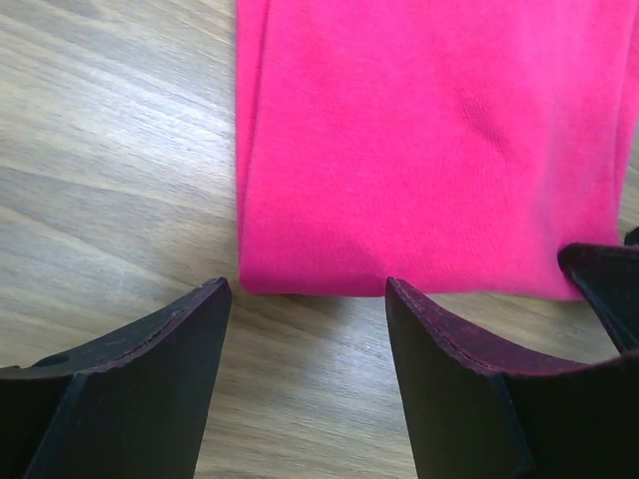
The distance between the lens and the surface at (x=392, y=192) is 163 millimetres.
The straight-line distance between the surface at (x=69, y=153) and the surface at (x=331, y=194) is 99 millimetres.
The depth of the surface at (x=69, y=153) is 143 millimetres.
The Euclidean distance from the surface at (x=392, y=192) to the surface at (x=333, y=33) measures 67 millimetres.
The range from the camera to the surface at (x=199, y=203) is 155 millimetres.
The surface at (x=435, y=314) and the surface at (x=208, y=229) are 96 millimetres apart.
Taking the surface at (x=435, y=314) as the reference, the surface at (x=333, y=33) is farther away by 50 millimetres.
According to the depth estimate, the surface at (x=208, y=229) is 157 millimetres from the camera.
